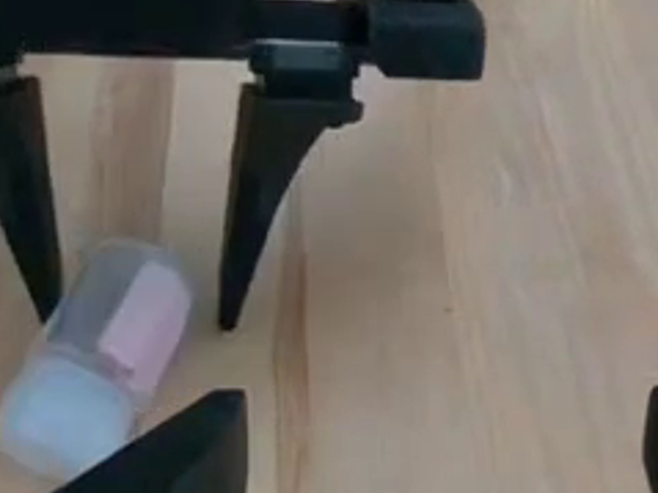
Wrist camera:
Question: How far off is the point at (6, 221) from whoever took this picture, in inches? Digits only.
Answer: 9.6

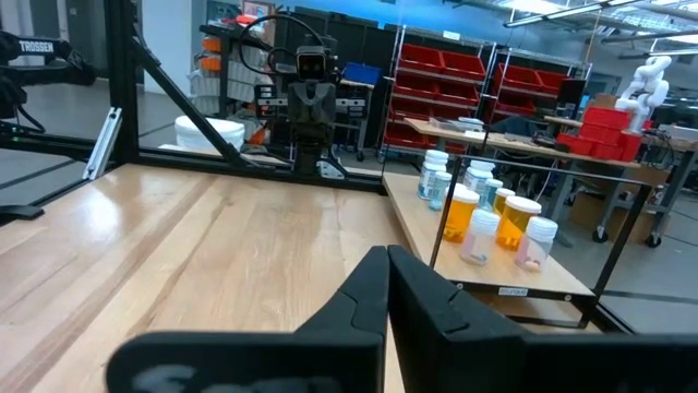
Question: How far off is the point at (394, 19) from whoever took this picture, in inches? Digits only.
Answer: 174.6

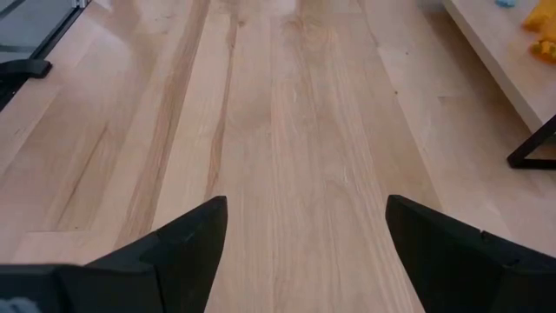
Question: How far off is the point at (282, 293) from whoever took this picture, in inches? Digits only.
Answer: 7.5

